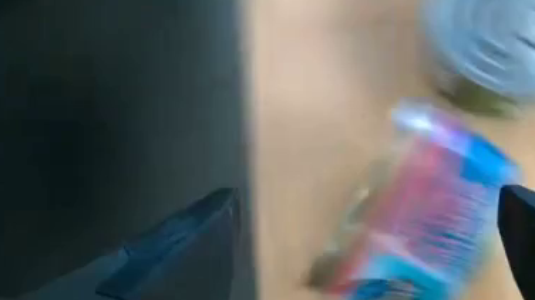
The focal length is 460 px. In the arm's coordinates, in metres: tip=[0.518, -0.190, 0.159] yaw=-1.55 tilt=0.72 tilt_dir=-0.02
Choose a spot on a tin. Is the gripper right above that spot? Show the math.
Tin: pixel (416, 239)
Where the gripper would land: (344, 259)
Gap right in the picture ≈ 0.017 m
Gap up in the picture ≈ -0.003 m
Picture right, in the arm's axes = (cos(yaw), sin(yaw)) = (cos(-1.55), sin(-1.55)) = (0.021, -1.000)
Picture up, in the arm's axes = (-sin(yaw), cos(yaw)) = (1.000, 0.021)
Move = gap right × picture right + gap up × picture up = 0.017 × (0.021, -1.000) + (-0.003) × (1.000, 0.021) = (-0.003, -0.017) m
New position = tip + move = (0.518, -0.190) + (-0.003, -0.017) = (0.515, -0.207) m
Length of the move = √((-0.003)² + (-0.017)²) = 0.017 m
Lined up (within 0.02 m)? 0.017 < 0.02, so yes
